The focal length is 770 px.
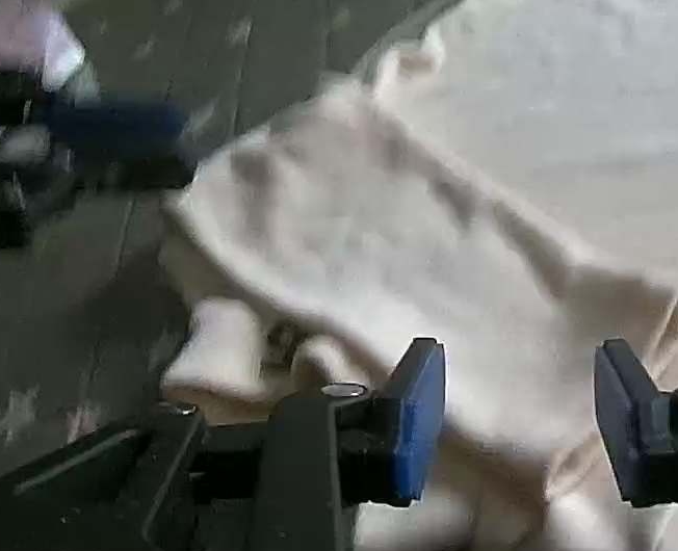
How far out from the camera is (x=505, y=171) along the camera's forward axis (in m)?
0.295

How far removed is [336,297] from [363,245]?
0.027m

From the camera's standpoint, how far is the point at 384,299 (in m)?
0.253

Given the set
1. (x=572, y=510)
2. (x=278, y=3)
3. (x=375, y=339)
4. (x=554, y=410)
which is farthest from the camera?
(x=278, y=3)

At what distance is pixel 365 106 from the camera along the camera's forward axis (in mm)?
327

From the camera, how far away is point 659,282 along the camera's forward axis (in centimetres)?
20.8

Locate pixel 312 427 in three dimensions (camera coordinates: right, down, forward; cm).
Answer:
(-0.4, 1.9, 9.5)

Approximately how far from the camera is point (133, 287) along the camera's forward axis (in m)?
0.327

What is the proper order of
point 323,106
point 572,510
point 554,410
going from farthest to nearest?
1. point 323,106
2. point 554,410
3. point 572,510

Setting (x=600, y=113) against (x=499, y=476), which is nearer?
(x=499, y=476)

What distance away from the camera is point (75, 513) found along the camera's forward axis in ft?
0.238

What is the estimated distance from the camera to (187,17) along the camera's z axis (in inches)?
21.15

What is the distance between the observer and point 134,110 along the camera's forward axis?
0.283 metres

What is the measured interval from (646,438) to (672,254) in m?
0.157

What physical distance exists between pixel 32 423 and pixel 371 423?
230 mm

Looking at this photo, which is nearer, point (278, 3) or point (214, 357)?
point (214, 357)

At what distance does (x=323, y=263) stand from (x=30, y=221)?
10.4 cm

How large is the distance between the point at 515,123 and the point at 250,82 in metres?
0.172

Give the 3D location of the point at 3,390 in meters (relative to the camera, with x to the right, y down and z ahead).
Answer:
(-0.148, 0.053, 0.314)

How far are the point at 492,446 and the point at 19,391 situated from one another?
211 mm

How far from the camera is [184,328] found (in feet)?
0.975

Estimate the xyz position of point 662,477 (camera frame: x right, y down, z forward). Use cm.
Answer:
(4.0, 2.7, 9.1)

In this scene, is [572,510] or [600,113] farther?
[600,113]
